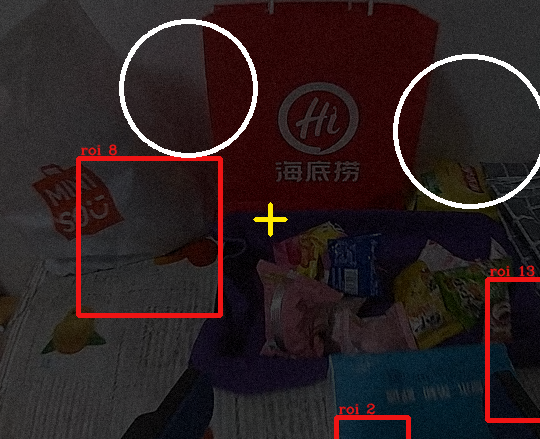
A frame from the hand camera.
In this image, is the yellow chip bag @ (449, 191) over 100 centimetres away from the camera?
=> No.
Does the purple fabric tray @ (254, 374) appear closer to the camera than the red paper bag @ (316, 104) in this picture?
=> Yes.
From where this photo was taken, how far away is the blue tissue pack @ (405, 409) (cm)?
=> 23.7 centimetres.
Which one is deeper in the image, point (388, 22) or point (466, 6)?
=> Point (466, 6).
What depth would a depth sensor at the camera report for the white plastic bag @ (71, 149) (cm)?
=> 34.3 centimetres.
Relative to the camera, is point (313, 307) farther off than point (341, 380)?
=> Yes.
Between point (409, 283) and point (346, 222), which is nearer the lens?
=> Point (409, 283).
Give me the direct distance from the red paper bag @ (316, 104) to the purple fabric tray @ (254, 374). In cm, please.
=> 26.6 centimetres.
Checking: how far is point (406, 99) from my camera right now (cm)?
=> 37.3 centimetres.
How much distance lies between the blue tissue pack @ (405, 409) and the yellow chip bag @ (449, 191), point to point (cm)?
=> 32.8 centimetres.
